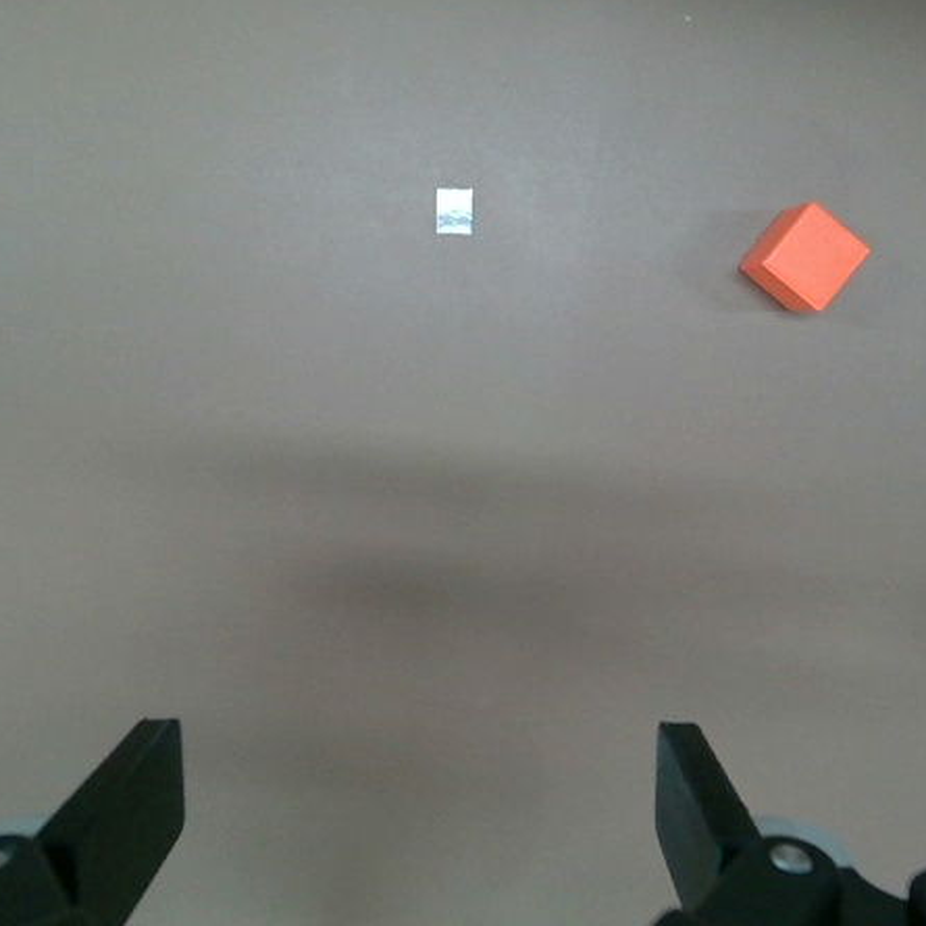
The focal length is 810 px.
Please report the left/right offset of the orange cube at pixel (806, 254) from the gripper. I need it in inches. Roughly is fine. Reply in plain English. Probably 9 inches to the right.
Based on the wrist camera, what up or down move of the end effector aligns it with the orange cube at pixel (806, 254)? I need it in inches. Roughly is fine. Reply in plain English. 6 inches up.
Along the line the hand is pointing, how far ahead of the fingertips does the orange cube at pixel (806, 254) lie? I need it in inches. Roughly is fine. Reply in plain English. That'd be 14 inches.
